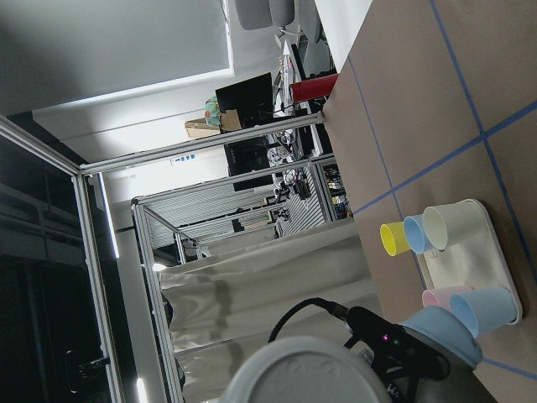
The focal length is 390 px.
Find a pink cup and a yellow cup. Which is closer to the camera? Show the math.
Pink cup: at (435, 297), depth: about 75.5 cm
Yellow cup: at (392, 232), depth: about 87.4 cm
Comparison: 75.5 < 87.4
Closer to the camera: pink cup
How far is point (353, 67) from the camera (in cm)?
107.5
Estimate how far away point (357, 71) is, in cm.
105.6
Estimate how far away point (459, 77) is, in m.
0.647
